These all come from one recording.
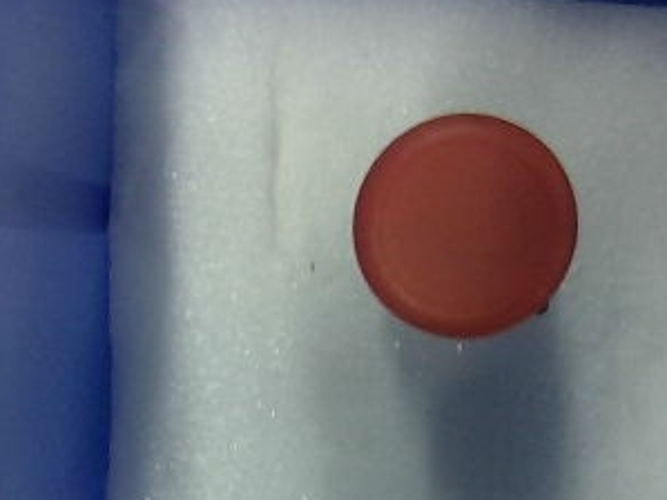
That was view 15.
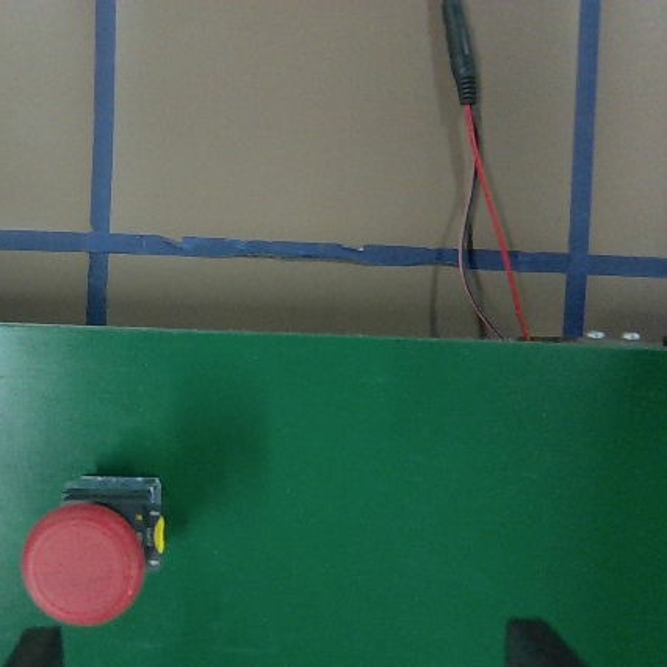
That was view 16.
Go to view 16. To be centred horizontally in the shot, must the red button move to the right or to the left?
right
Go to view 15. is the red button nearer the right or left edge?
right
